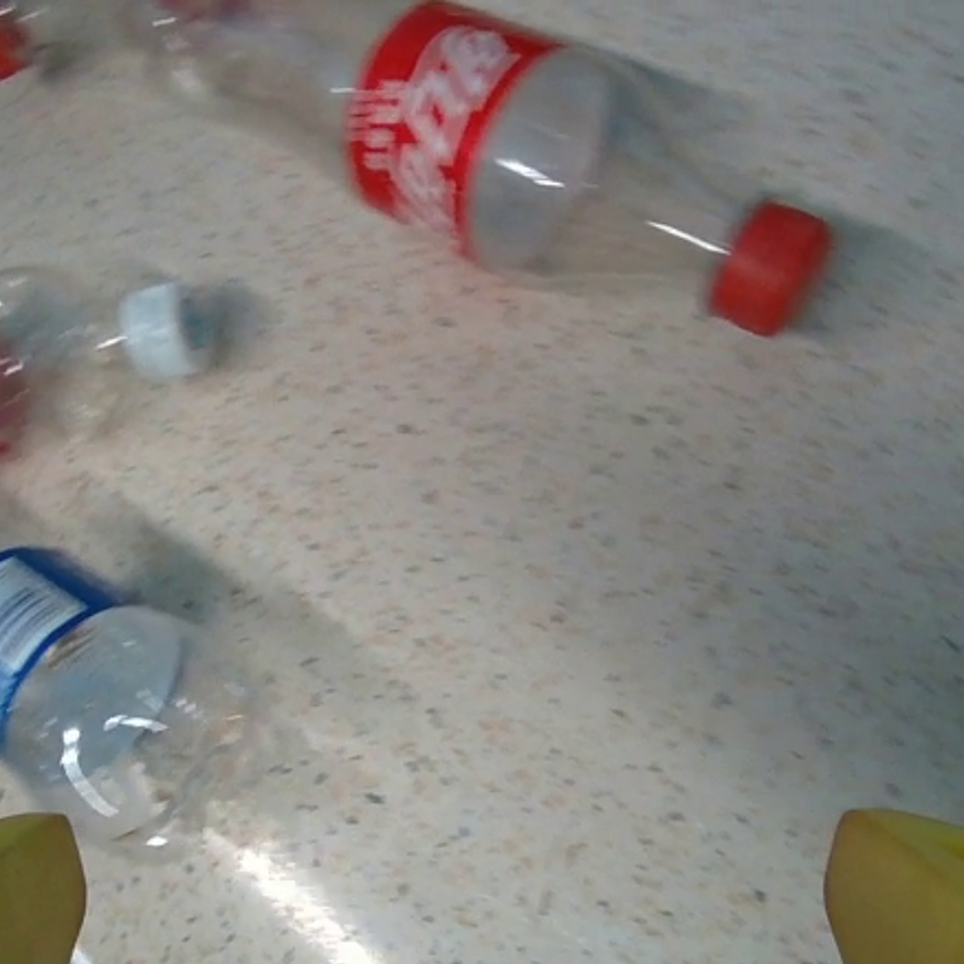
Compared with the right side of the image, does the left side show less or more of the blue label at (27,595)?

More

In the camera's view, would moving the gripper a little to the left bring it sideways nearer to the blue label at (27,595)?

Yes

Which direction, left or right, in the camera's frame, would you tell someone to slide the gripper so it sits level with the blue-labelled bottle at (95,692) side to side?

Left

